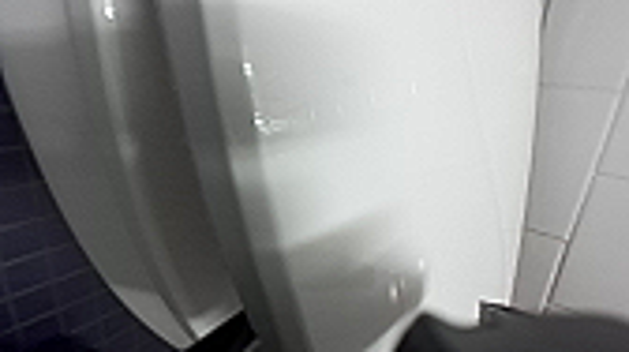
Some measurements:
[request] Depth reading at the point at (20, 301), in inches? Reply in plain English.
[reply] The point at (20, 301) has a depth from the camera of 18.7 inches.
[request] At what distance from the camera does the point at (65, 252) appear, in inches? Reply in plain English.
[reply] Along the camera's viewing axis, the point at (65, 252) is 20.0 inches out.
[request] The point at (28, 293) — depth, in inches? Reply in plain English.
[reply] Looking through the camera, the point at (28, 293) is about 18.9 inches away.
